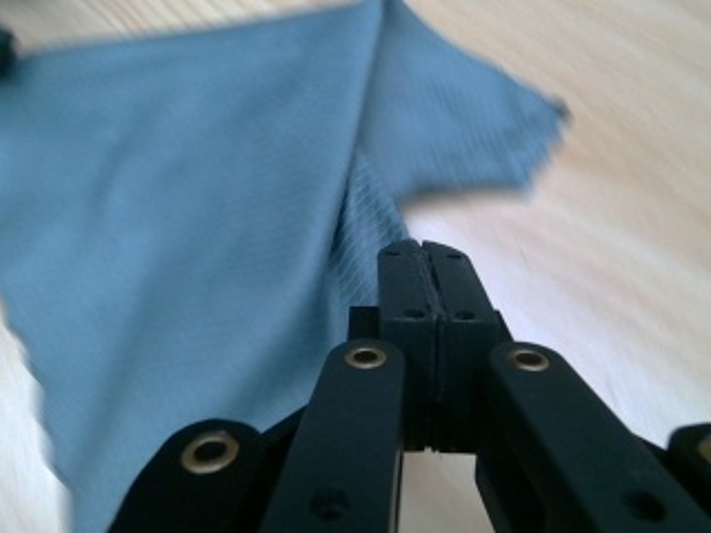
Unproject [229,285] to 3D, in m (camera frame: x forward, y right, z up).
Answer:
(0.140, -0.036, -0.005)

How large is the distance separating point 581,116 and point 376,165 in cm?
8.3

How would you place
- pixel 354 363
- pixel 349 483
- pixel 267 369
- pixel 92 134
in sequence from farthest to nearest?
pixel 92 134 → pixel 267 369 → pixel 354 363 → pixel 349 483

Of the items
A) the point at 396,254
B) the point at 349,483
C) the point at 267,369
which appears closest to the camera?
the point at 349,483

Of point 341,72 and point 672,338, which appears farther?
point 341,72

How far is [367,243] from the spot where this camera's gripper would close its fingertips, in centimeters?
3.5

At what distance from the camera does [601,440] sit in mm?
55

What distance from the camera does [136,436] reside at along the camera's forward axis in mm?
123

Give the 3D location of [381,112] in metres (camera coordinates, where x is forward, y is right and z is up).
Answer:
(0.177, 0.010, 0.057)

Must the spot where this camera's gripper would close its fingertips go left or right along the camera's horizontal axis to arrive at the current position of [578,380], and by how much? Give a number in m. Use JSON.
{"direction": "right", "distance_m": 0.017}

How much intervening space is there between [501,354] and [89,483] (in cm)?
11.1

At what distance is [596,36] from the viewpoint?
0.652 ft

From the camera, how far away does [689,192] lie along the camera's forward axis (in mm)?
165

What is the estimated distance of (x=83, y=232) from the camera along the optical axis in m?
0.16

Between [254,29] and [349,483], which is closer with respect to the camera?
[349,483]

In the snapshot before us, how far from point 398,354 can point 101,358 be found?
103 millimetres

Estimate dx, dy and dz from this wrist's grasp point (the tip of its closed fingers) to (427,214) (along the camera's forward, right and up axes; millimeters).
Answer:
(48, 10, 24)

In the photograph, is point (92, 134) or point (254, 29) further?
point (254, 29)

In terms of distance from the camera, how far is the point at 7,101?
0.18m

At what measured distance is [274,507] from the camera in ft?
0.16

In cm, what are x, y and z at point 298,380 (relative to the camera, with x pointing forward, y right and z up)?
(13.3, -1.5, -3.1)

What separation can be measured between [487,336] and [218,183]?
0.12 m

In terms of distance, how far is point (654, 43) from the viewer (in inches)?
7.77

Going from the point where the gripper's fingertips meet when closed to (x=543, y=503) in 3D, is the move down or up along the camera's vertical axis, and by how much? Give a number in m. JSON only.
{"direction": "down", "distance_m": 0.021}

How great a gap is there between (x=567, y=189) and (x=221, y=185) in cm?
11.9

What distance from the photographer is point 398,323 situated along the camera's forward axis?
0.262 ft

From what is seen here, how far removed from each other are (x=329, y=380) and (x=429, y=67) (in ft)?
0.51
